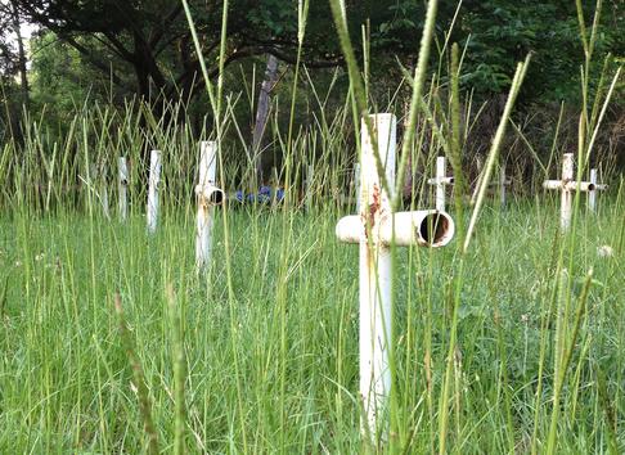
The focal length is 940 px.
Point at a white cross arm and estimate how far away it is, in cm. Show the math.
Position in the image: (401, 229)
Endpoints: (336, 230), (454, 228)
Size in the image = sqrt((454 - 336)**2 + (230 - 228)**2) = 118 px
Real size ~ 28.2 cm
Distance from the camera = focal length * real size / size in the image = 940 * 28.2 / 118 = 224.6 cm
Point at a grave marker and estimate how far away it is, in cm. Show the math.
Position in the image: (380, 264)
Endpoints: (372, 433), (390, 115)
Size in the image = sqrt((390 - 372)**2 + (433 - 115)**2) = 319 px
Real size ~ 83.1 cm
Distance from the camera = focal length * real size / size in the image = 940 * 83.1 / 319 = 244.9 cm
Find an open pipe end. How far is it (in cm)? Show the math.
Position in the image: (436, 229)
Endpoints: (418, 237), (453, 221)
Size in the image = sqrt((453 - 418)**2 + (237 - 221)**2) = 38 px
Real size ~ 8.9 cm
Distance from the camera = focal length * real size / size in the image = 940 * 8.9 / 38 = 220.2 cm
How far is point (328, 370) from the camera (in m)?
3.25
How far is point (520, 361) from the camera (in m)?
3.30
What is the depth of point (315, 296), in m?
3.52
